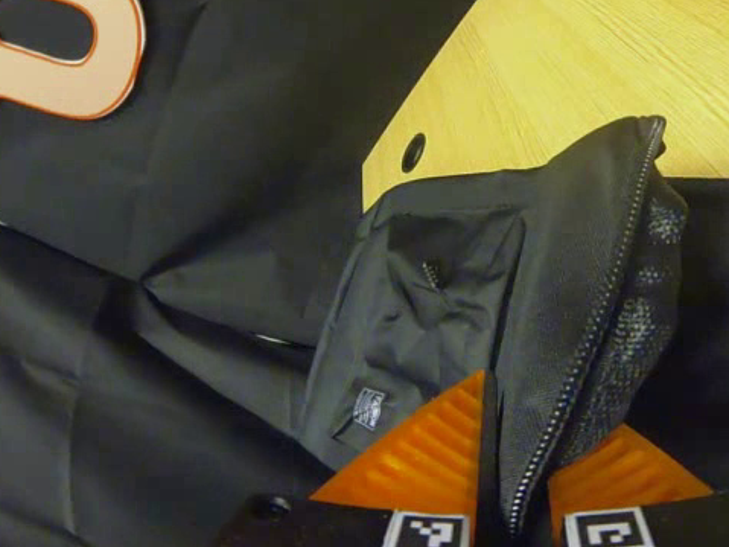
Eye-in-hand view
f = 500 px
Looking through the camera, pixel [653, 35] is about 25.6cm away.
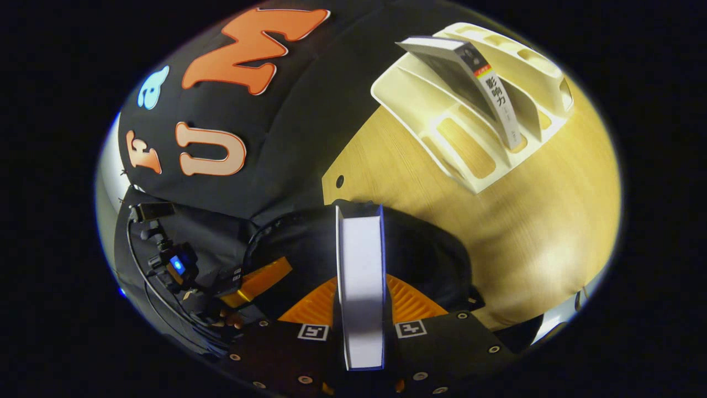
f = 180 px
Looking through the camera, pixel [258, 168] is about 63.8cm away.
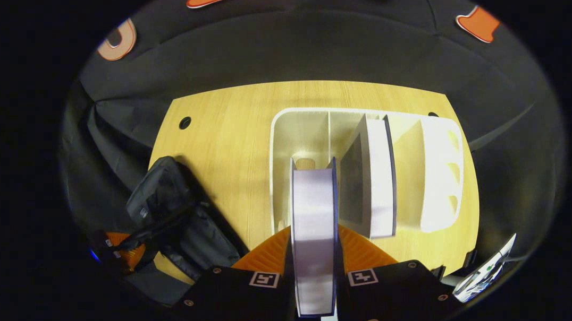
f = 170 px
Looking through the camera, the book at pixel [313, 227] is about 11.7cm away.
